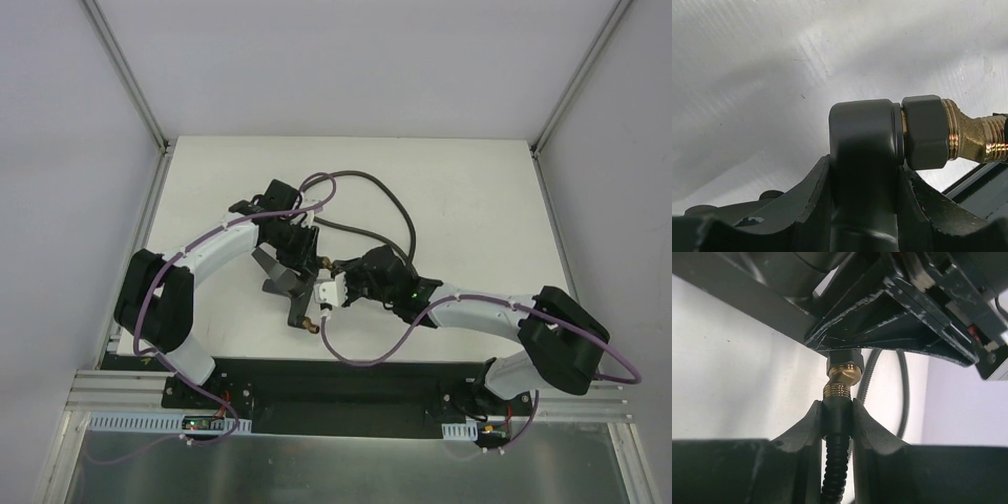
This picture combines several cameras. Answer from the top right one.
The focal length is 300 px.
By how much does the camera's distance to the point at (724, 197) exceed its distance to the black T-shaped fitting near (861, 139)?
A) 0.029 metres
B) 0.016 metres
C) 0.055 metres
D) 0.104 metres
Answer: D
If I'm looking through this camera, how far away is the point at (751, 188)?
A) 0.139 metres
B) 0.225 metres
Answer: B
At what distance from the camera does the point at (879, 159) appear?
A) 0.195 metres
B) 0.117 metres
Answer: B
